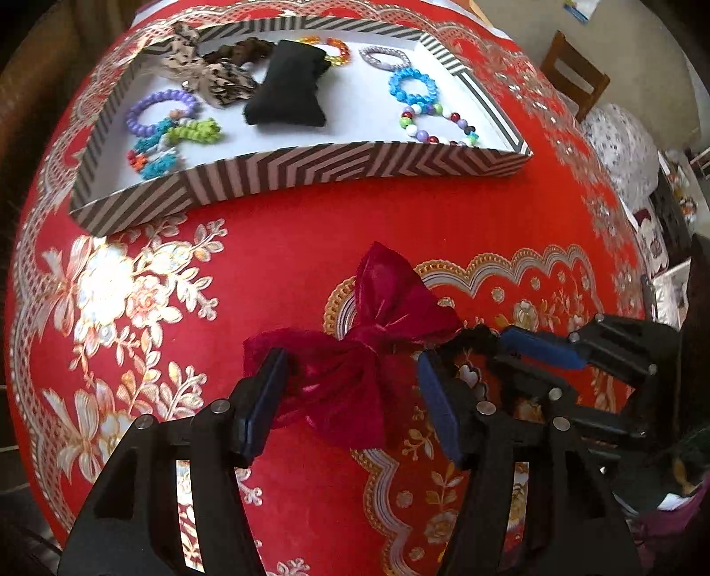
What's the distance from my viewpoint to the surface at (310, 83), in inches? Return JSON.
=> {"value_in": 5.9}
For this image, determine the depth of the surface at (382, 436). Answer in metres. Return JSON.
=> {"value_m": 0.117}
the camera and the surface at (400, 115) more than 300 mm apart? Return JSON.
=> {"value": false}
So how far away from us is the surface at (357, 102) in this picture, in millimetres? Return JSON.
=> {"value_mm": 188}
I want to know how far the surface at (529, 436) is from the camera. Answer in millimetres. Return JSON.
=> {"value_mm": 63}
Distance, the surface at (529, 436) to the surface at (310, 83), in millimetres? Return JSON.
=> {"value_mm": 224}
